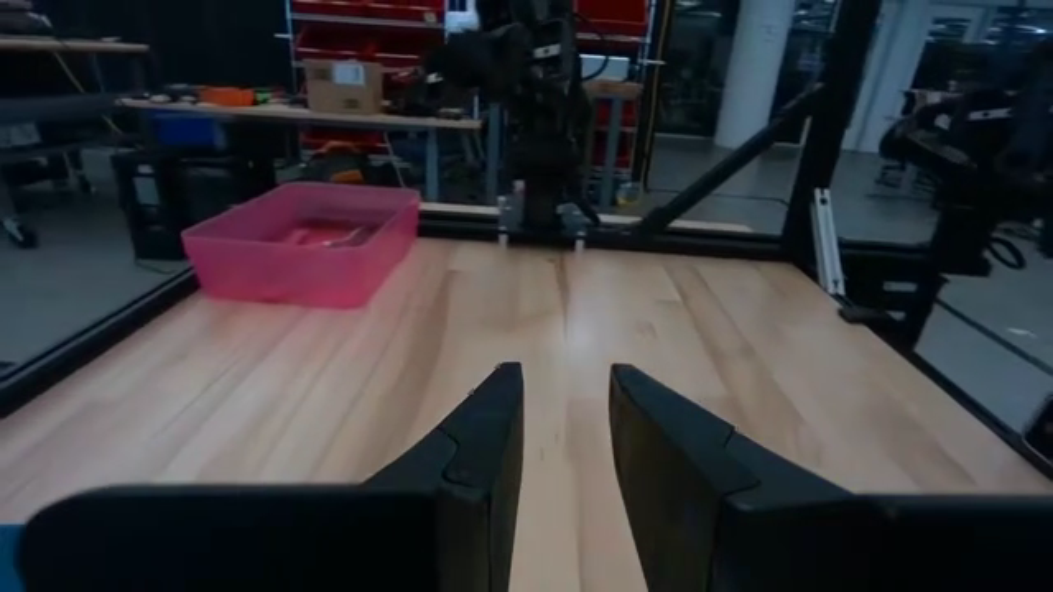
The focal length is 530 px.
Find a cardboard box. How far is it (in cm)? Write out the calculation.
Pixel: (346, 83)
Endpoints: (307, 85), (382, 89)
Span in pixels = sqrt((382 - 307)^2 + (89 - 85)^2) = 75 px
True span: about 35.4 cm
Depth = focal length * true span / span in pixels = 530 * 35.4 / 75 = 250.2 cm
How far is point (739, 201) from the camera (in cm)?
345.8
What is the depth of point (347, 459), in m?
0.344
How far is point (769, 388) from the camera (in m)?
0.452
